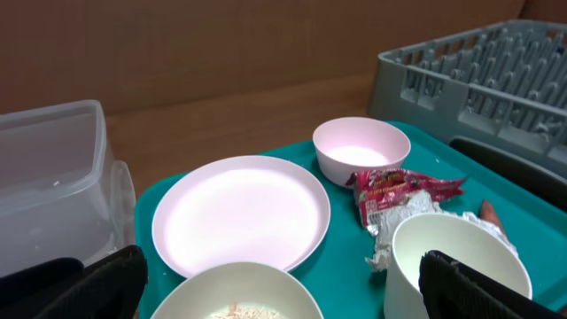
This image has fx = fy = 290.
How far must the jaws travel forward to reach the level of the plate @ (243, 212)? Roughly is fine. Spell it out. twenty centimetres
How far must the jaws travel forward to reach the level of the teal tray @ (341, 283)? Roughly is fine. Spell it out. eleven centimetres
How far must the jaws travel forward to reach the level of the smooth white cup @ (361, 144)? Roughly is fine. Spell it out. thirty-one centimetres
